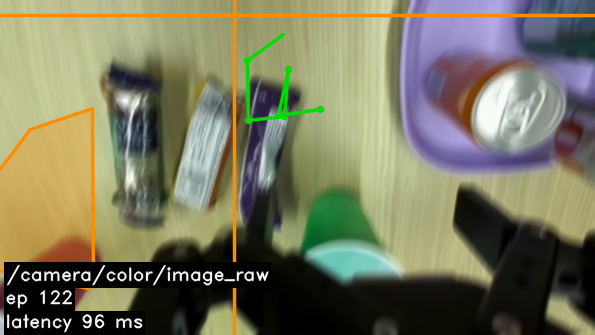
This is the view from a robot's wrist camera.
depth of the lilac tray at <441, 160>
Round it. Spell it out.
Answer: thirteen inches
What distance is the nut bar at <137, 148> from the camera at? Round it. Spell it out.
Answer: twelve inches
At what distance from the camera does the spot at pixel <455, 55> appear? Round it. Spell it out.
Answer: eleven inches
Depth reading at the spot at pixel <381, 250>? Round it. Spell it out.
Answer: nine inches
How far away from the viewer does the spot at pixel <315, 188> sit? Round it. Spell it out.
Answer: fourteen inches
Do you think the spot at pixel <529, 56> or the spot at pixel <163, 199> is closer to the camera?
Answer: the spot at pixel <529, 56>
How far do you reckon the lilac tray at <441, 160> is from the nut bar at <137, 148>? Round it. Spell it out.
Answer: eleven inches
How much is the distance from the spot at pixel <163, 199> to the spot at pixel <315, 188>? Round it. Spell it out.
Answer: six inches
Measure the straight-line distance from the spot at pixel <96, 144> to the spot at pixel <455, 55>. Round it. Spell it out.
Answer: fourteen inches
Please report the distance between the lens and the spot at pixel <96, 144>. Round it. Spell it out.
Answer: fourteen inches
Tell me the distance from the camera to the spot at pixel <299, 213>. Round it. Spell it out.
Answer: fourteen inches
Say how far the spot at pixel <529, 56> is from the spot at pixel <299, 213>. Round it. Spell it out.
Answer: ten inches
